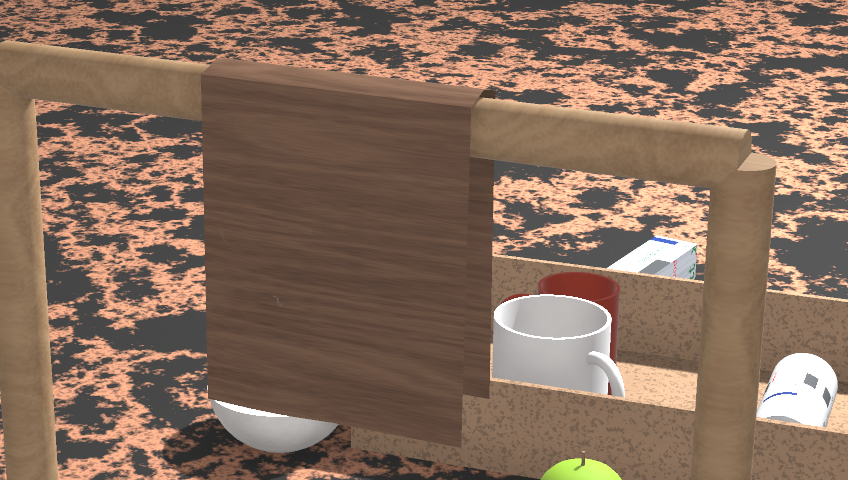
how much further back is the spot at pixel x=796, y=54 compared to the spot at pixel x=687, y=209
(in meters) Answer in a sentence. In this image, the spot at pixel x=796, y=54 is behind the spot at pixel x=687, y=209 by roughly 0.6 m.
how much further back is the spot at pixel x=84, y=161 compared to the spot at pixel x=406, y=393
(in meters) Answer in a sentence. In this image, the spot at pixel x=84, y=161 is behind the spot at pixel x=406, y=393 by roughly 1.3 m.
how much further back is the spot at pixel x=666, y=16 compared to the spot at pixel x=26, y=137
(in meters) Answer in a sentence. In this image, the spot at pixel x=666, y=16 is behind the spot at pixel x=26, y=137 by roughly 1.9 m.
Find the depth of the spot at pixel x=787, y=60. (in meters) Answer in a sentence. The camera is separated from the spot at pixel x=787, y=60 by 2.6 m.
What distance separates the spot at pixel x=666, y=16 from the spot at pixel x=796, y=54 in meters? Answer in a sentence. Measured point to point, the spot at pixel x=666, y=16 and the spot at pixel x=796, y=54 are 0.3 m apart.
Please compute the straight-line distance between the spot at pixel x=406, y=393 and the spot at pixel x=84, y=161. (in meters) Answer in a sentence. A string stretched from the spot at pixel x=406, y=393 to the spot at pixel x=84, y=161 would measure 1.3 m.
